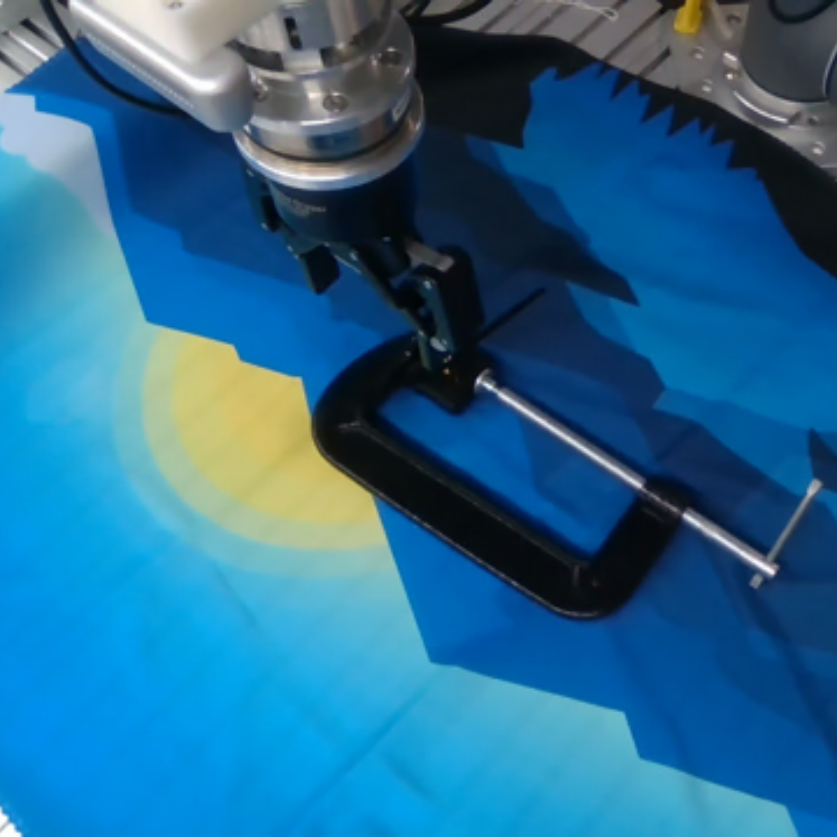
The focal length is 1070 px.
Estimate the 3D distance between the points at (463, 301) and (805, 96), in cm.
55.0
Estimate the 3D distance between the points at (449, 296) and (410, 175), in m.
0.063
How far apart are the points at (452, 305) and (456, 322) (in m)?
0.025
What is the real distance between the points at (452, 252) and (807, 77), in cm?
52.8
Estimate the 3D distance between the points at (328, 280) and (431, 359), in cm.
9.3
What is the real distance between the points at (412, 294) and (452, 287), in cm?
3.8
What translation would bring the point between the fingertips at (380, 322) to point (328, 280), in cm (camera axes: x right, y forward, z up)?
-3.3, 1.0, 2.6
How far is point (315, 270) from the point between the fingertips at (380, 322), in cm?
4.8
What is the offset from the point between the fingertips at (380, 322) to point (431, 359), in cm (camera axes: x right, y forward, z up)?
3.5, -3.0, -2.4
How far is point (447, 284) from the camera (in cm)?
53.8
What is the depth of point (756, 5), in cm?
94.2
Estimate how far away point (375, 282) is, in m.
0.561
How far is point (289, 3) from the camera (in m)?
0.412
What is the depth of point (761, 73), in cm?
98.1
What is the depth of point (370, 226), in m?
0.519
